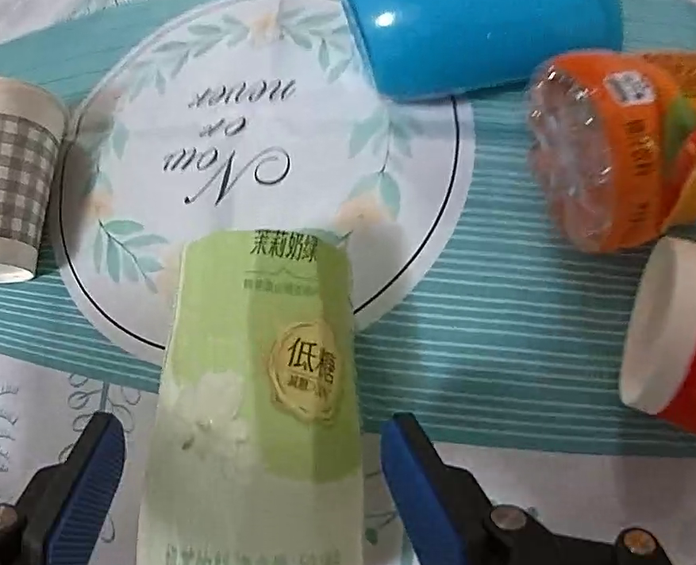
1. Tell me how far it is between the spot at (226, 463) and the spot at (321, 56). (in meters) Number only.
0.180
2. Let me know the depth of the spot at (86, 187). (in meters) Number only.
0.208
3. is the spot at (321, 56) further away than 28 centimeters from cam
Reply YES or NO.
NO.
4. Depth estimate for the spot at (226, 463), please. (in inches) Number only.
4.0
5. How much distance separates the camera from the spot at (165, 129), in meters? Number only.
0.208
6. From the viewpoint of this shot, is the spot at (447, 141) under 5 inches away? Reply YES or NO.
NO.
